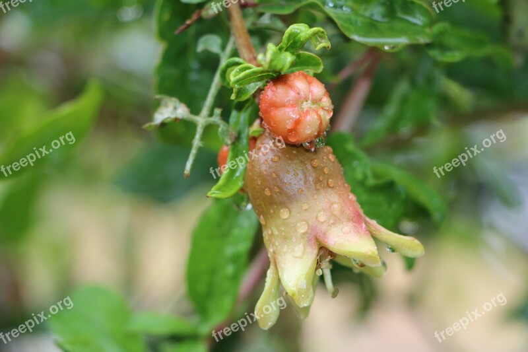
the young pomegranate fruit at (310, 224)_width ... 0.9 inches
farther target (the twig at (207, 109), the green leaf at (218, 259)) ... The green leaf
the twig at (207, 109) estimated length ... 1.3 inches
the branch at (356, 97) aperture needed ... 0.2 inches
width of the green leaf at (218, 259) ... 0.6 inches
